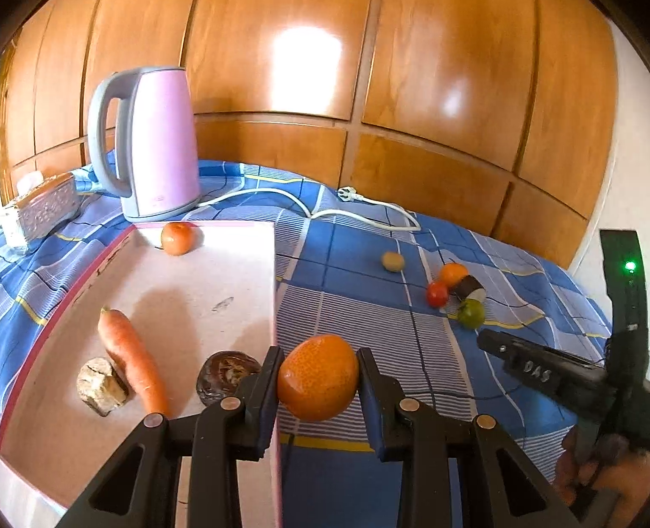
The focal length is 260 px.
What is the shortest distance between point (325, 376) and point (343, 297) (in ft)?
0.548

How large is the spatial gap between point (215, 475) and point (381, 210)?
458 millimetres

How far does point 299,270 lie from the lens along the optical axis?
11.08 inches

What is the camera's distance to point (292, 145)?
1.603 ft

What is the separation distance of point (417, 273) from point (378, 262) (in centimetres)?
5.5

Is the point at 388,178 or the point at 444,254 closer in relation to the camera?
the point at 444,254

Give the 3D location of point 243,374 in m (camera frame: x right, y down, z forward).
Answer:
(-0.045, 0.061, 0.130)

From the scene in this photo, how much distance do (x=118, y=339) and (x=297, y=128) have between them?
18.77 inches

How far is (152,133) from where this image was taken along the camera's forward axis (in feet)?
0.884

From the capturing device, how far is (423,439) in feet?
0.184

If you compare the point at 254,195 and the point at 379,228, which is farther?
the point at 254,195

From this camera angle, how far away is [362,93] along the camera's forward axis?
16.88 inches

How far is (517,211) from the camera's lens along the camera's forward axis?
0.511 m

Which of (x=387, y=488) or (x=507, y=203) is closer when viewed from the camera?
(x=387, y=488)

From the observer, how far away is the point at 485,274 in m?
0.364

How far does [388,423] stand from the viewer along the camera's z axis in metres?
0.066

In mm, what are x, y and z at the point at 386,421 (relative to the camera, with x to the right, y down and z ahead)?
(19, 47, 67)

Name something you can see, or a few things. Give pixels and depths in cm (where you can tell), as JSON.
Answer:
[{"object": "patterned box", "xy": [45, 206]}, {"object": "dark round fruit", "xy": [222, 376], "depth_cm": 12.7}, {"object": "carrot", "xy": [132, 359], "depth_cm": 12.1}, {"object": "pink kettle", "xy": [155, 143], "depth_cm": 27.9}, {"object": "pink tray", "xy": [269, 287]}, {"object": "orange mandarin", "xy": [318, 376], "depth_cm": 9.0}]
